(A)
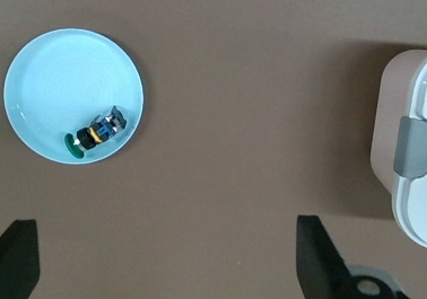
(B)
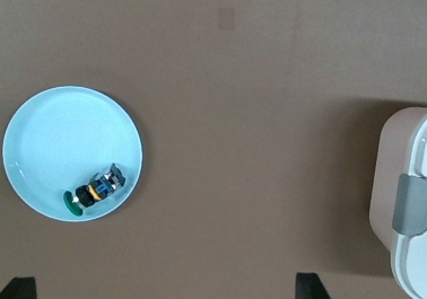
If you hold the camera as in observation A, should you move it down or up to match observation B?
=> Up.
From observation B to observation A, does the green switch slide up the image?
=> Yes.
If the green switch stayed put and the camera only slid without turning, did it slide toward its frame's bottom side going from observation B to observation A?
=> Yes.
